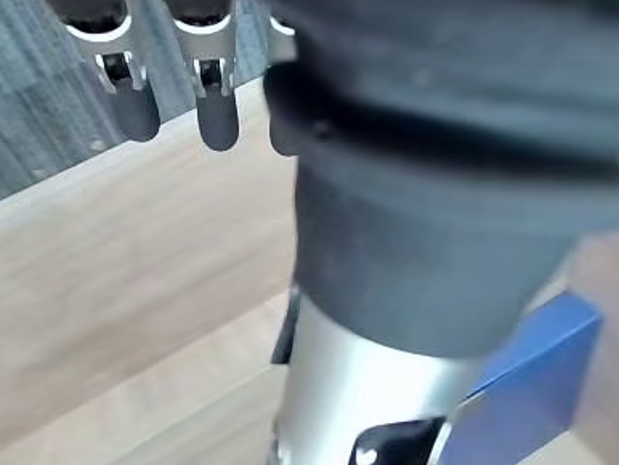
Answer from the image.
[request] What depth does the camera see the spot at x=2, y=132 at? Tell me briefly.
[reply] Looks like 58.1 centimetres.
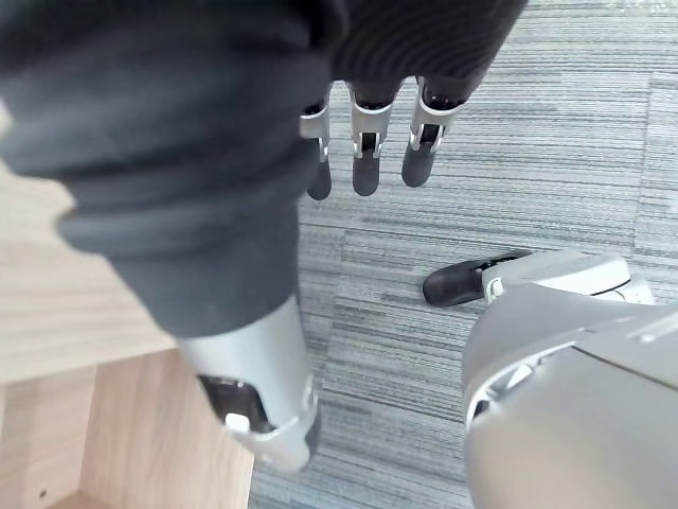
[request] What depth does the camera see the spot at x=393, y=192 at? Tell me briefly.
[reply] Looks like 61.6 centimetres.
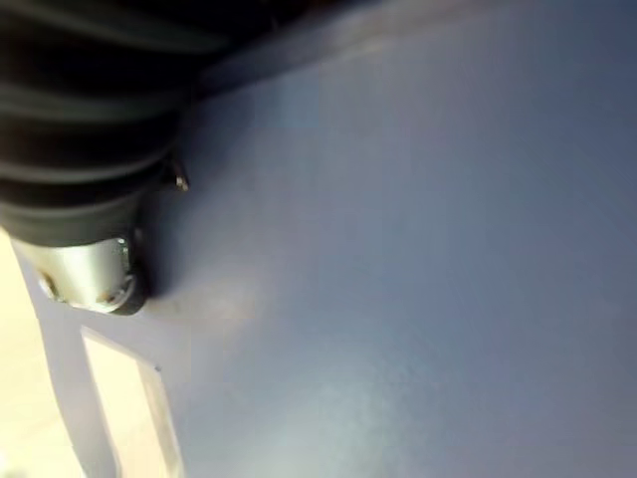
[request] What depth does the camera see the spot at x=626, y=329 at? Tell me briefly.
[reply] Looks like 10.0 centimetres.
